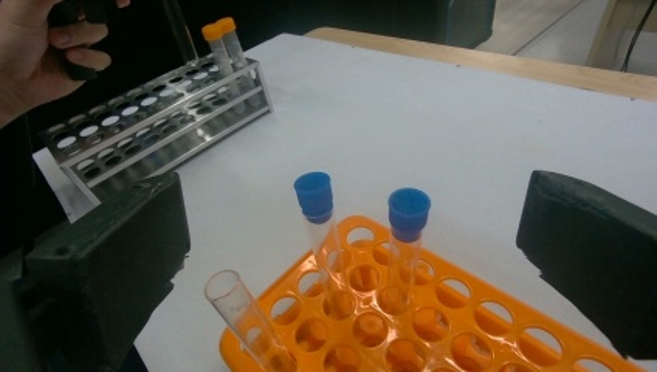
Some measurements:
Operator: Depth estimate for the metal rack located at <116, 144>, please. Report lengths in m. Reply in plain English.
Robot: The metal rack located at <116, 144> has a depth from the camera of 0.359 meters.
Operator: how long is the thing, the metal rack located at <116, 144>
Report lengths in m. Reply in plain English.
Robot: Taking its longest dimension, the metal rack located at <116, 144> measures about 0.241 meters.
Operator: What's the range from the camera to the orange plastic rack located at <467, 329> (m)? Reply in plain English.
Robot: Along the camera's viewing axis, the orange plastic rack located at <467, 329> is 0.169 meters out.
